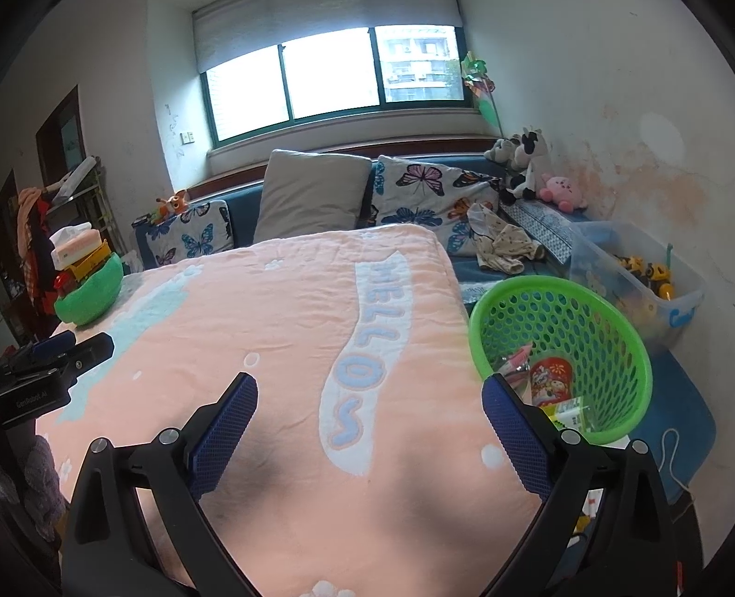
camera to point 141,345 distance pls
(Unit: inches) Maybe 16.0 inches.
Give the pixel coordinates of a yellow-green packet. 569,414
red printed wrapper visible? yes
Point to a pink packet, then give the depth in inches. 515,358, 15.9 inches
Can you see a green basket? yes
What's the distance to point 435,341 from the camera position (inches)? 13.0 inches, roughly.
